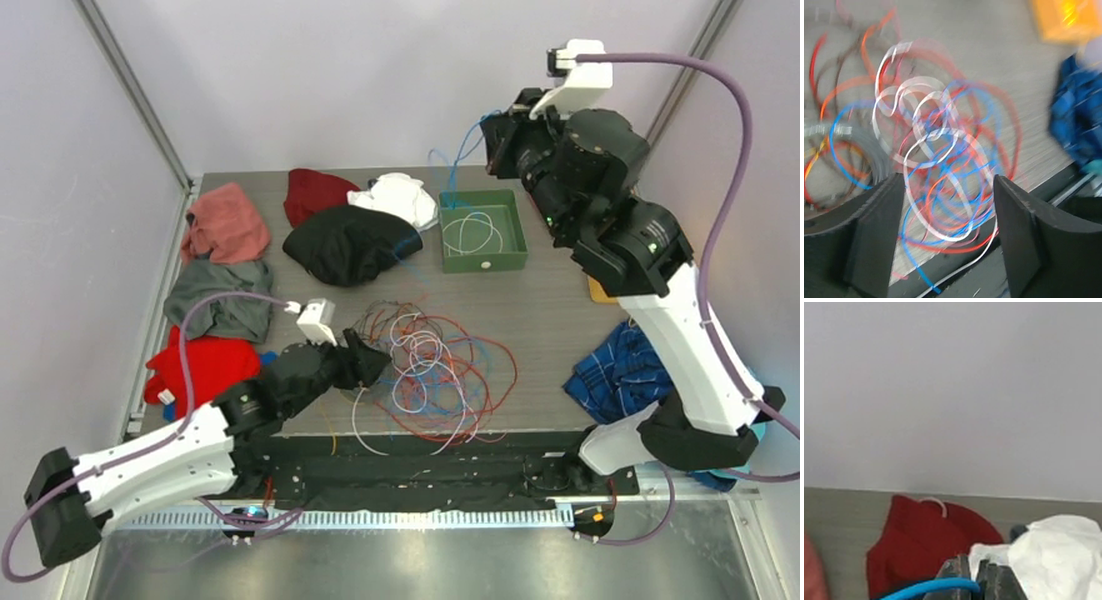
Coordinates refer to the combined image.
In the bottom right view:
Work out how far the spot at (1081, 405) is from the camera's viewpoint. Measure in m. No need to be exact. Format: JSON
=> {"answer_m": 0.70}
distance from the spot at (1089, 362) to the spot at (1096, 534) in m? No need to be exact. Format: JSON
=> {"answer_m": 0.22}
In three-dimensional space, how far apart are the spot at (970, 594) and the spot at (1081, 405) in m? No need to be exact. Format: JSON
=> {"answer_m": 0.61}
Could you estimate how far the spot at (1089, 362) is from the camera in m? No need to be exact. Format: JSON
=> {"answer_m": 0.65}
need distance the spot at (1041, 513) to the spot at (872, 403)
Measure in m. No need to be exact. Format: JSON
=> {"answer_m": 0.28}
whats closer to the camera the spot at (872, 403) or the spot at (970, 594)
Format: JSON
=> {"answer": "spot at (970, 594)"}
